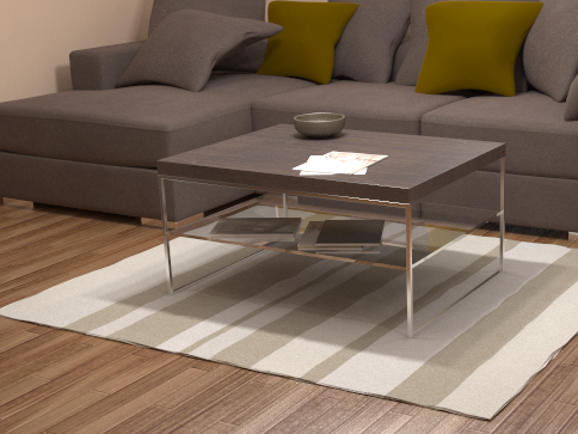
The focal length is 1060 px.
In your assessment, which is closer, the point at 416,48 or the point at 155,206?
the point at 155,206

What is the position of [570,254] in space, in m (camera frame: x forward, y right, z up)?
(4.62, 1.25, -0.16)

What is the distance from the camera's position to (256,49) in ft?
21.0

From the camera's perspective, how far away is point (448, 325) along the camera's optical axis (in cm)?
386

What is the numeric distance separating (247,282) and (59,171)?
161 centimetres

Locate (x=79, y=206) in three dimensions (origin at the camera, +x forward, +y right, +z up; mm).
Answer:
(5598, -1067, 52)

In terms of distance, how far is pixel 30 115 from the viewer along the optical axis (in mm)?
5627

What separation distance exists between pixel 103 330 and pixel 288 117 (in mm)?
1899

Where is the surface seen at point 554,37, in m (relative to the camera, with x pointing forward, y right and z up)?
(5.17, 1.31, 0.89)

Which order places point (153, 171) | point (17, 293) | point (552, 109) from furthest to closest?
point (153, 171) → point (552, 109) → point (17, 293)

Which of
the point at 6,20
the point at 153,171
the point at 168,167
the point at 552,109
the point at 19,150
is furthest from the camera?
the point at 6,20

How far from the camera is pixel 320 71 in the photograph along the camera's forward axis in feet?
20.1

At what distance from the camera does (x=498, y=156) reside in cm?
423

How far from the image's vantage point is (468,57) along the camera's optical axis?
5427mm

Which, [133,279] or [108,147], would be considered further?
[108,147]

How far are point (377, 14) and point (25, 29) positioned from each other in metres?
2.01

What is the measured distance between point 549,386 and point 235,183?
1.42 m

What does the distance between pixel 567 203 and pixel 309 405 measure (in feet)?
6.62

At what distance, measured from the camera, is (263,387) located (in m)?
3.44

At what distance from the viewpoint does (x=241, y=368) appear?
3.60m

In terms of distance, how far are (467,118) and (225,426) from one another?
2317 millimetres

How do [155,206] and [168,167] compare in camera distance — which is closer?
[168,167]

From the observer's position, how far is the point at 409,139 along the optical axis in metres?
4.43
